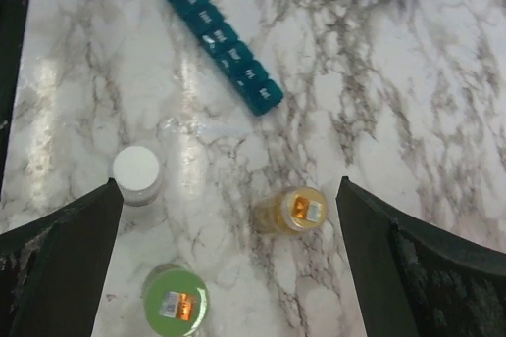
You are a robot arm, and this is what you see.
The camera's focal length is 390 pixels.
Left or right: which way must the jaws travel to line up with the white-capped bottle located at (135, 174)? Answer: Left.
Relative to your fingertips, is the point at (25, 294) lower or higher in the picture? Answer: Lower.
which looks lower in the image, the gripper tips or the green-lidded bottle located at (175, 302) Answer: The green-lidded bottle located at (175, 302).
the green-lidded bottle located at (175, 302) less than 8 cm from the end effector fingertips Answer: No.
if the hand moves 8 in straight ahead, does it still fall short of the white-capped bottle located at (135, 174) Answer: No.
